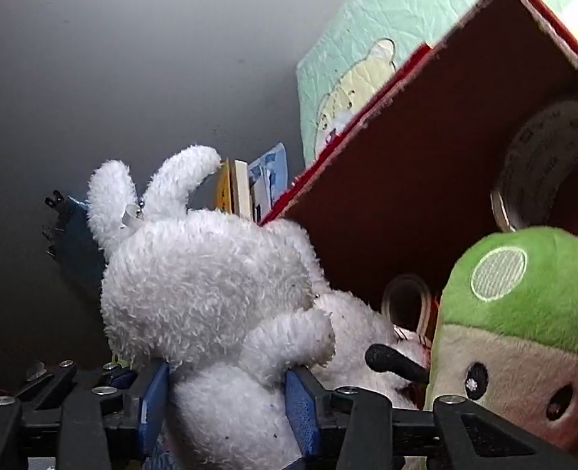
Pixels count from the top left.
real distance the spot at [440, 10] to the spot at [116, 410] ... 43.2 centimetres
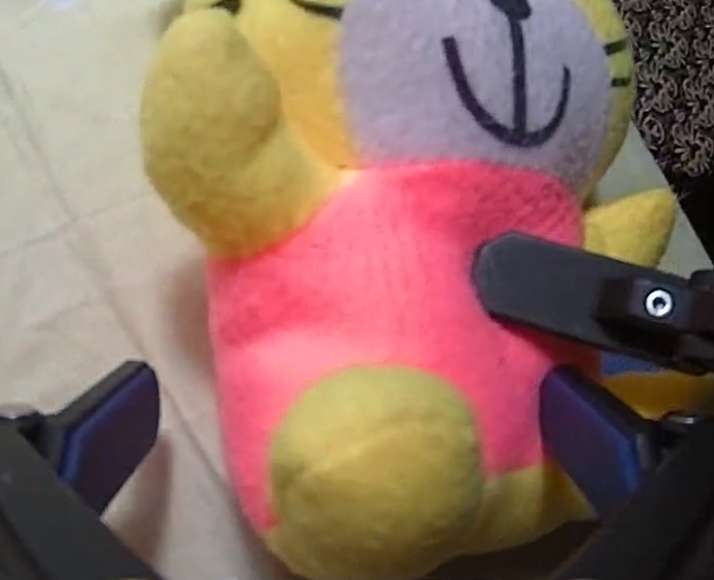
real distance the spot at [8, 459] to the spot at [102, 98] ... 13.5 centimetres
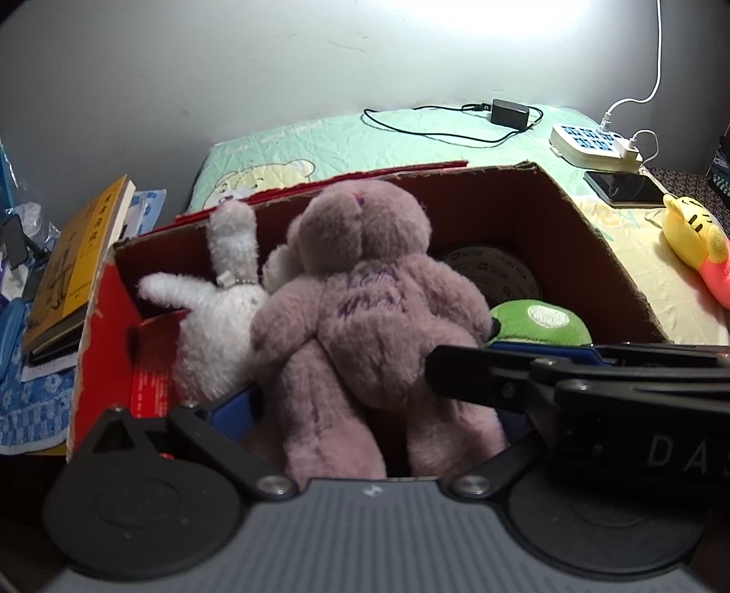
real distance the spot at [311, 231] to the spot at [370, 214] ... 2.6 centimetres
